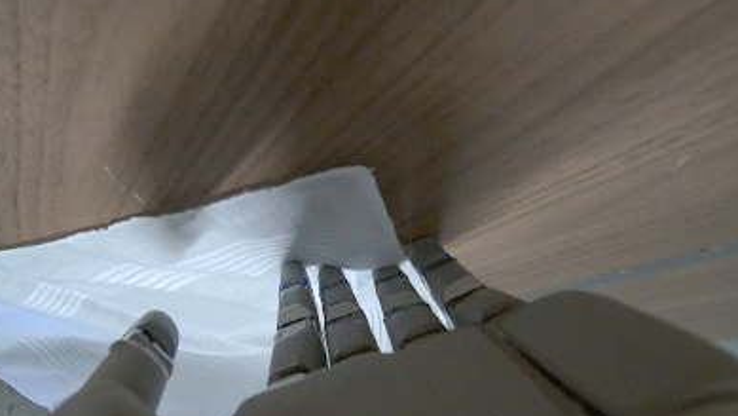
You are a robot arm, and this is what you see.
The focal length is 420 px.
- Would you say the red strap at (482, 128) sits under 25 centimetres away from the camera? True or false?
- I don't see any red strap in this image.
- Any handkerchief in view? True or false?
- True.
